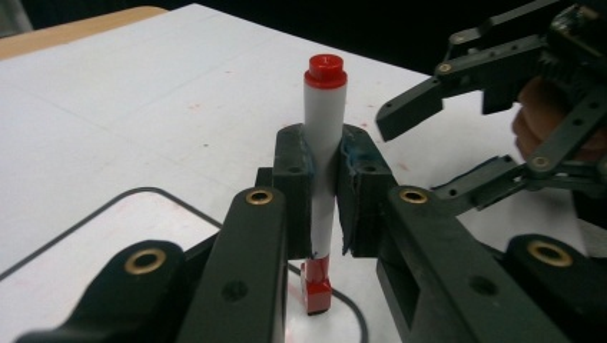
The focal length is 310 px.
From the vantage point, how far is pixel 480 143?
11.20 inches

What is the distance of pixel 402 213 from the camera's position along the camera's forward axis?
0.227 feet

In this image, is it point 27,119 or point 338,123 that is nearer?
point 338,123

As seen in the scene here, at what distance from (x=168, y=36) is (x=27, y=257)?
0.303 metres

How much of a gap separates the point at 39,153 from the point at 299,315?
0.667 ft

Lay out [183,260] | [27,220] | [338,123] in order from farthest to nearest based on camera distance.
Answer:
[27,220]
[338,123]
[183,260]

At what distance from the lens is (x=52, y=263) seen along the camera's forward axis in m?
0.152

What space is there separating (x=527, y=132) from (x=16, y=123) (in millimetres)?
350

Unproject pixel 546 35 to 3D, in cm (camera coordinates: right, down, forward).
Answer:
(12.0, -6.8, 15.3)

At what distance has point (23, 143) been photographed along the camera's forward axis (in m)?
0.213

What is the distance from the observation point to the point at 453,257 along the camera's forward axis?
56 millimetres

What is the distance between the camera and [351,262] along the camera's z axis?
17.8 centimetres

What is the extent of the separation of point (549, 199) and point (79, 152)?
35.3 cm

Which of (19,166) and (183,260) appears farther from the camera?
(19,166)

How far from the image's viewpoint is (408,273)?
76 millimetres

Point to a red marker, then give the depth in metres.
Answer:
[325, 116], 0.091 metres

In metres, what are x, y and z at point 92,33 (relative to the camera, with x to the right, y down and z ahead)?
(-0.266, -0.174, 0.387)

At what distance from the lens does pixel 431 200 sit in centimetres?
7.3
